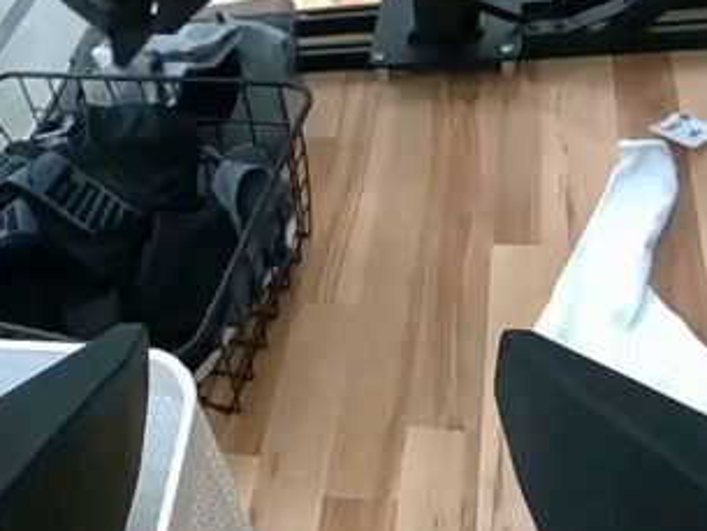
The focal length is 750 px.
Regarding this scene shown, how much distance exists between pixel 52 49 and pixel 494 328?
7.700 feet

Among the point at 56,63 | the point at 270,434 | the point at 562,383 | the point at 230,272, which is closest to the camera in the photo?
the point at 562,383

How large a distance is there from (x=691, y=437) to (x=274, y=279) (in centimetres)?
47.6

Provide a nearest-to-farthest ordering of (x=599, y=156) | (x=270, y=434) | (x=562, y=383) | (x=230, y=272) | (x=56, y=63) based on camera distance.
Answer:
(x=562, y=383) → (x=230, y=272) → (x=270, y=434) → (x=599, y=156) → (x=56, y=63)

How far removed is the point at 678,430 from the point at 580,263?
465mm

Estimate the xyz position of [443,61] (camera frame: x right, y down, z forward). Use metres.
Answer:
(0.077, -0.179, 0.668)

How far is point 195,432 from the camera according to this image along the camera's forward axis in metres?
0.257

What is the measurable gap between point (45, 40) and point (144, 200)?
2353 mm

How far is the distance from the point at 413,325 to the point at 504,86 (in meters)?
0.254

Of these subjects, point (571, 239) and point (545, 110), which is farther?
point (545, 110)

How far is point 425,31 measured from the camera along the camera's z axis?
67.1cm

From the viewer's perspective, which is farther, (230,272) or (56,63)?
(56,63)

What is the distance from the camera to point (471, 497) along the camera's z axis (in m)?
0.448

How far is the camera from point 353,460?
47.1cm

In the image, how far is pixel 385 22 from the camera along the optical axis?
27.89 inches

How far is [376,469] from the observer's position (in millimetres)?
465

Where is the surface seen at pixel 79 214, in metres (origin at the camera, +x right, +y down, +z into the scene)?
(-0.171, -0.032, 0.452)

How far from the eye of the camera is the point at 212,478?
28.0cm

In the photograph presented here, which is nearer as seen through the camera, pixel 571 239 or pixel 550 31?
pixel 571 239

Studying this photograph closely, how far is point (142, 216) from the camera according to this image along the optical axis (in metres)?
0.451

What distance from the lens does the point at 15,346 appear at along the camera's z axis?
27.9 centimetres

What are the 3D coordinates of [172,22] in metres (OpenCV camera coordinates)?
(-0.144, -0.193, 0.578)

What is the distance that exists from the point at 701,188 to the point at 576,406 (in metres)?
0.527
